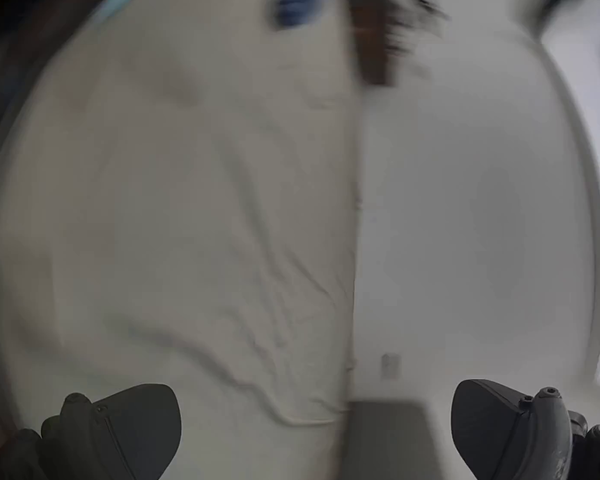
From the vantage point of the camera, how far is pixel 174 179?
0.606 ft

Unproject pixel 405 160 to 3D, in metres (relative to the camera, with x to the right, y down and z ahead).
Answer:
(0.682, -0.540, 1.460)

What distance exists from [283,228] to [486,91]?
83.13 inches

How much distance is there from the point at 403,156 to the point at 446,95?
0.70 meters

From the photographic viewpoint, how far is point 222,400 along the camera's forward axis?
0.25 metres

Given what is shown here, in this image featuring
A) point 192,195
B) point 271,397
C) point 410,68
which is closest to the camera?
point 192,195

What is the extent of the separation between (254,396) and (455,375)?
1.44 metres

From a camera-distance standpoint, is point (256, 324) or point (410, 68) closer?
point (256, 324)

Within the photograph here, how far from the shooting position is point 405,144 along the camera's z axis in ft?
4.85

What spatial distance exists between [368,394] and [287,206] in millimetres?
1440

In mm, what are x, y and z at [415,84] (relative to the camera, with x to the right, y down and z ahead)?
(856, -1242, 1525)

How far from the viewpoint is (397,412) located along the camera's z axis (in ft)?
3.69

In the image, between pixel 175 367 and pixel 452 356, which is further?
pixel 452 356

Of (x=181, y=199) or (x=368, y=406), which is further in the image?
(x=368, y=406)

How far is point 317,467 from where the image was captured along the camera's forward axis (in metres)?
0.66

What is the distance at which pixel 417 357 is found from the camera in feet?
4.09

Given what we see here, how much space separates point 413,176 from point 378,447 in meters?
1.55

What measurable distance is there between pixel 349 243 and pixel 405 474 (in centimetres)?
104.2

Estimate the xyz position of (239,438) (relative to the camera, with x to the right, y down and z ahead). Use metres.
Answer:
(-0.095, 0.280, 0.266)

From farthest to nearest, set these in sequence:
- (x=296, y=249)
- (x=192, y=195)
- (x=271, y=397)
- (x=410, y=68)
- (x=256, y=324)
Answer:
(x=410, y=68) > (x=296, y=249) > (x=271, y=397) > (x=256, y=324) > (x=192, y=195)

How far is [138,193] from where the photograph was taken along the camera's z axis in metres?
0.15

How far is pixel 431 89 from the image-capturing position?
147.8 cm

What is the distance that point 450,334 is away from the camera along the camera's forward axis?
120.3 centimetres
